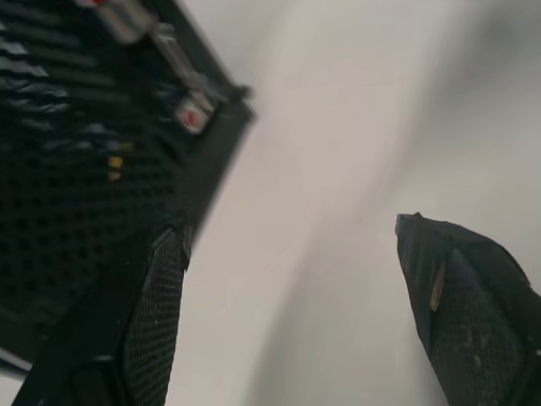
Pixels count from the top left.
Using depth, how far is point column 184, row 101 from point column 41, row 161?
roughly 90mm

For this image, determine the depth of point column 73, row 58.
Looks like 171mm.

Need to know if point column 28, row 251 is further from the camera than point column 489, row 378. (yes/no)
yes

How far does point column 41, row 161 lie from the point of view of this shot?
Roughly 156mm from the viewpoint.

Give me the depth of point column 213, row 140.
Roughly 241mm.

